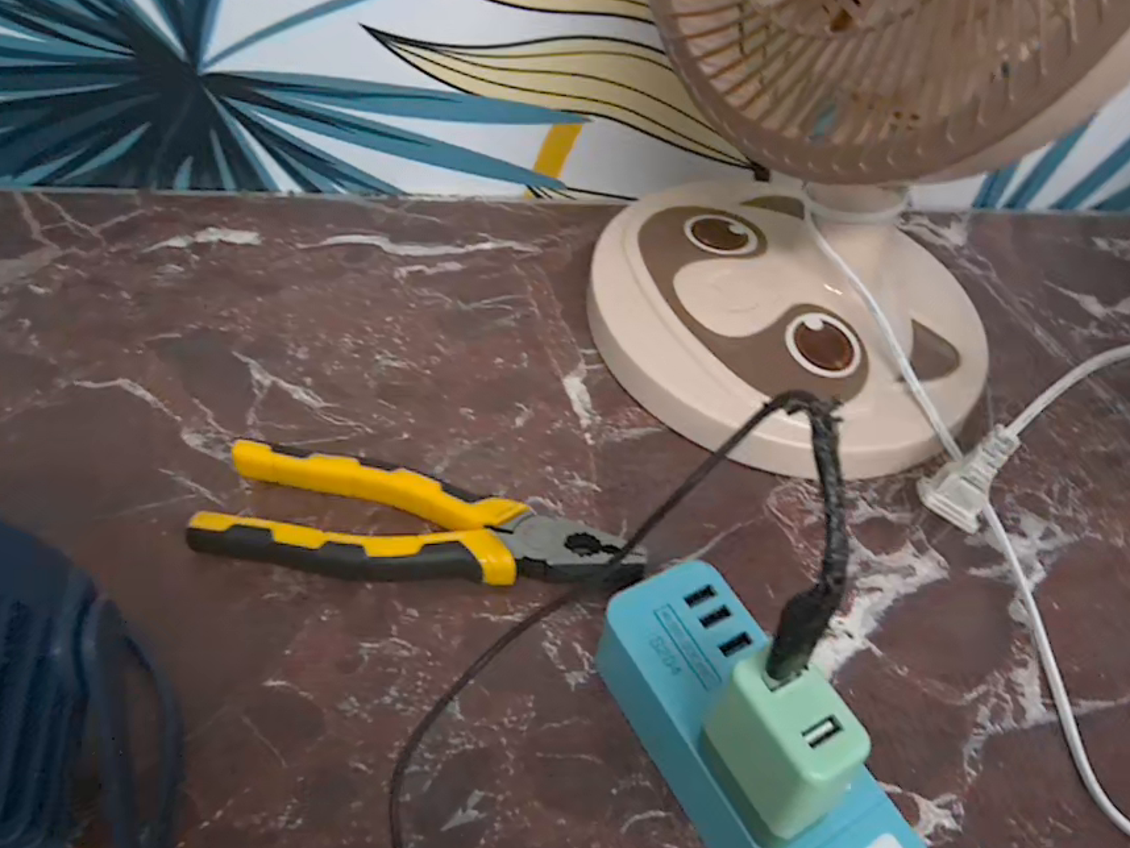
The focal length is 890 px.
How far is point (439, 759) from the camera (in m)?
0.307
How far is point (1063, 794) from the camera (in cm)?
33.2
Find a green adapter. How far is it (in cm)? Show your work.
Position in the image: (786, 740)
Opposite edges: (723, 780), (838, 696)
Span in pixels = sqrt((838 - 723)^2 + (780 - 696)^2) = 142 px
Real span ≈ 4.2 cm
Distance from the camera = focal length * real span / span in pixels = 890 * 4.2 / 142 = 26.3 cm
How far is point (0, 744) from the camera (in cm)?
19.8
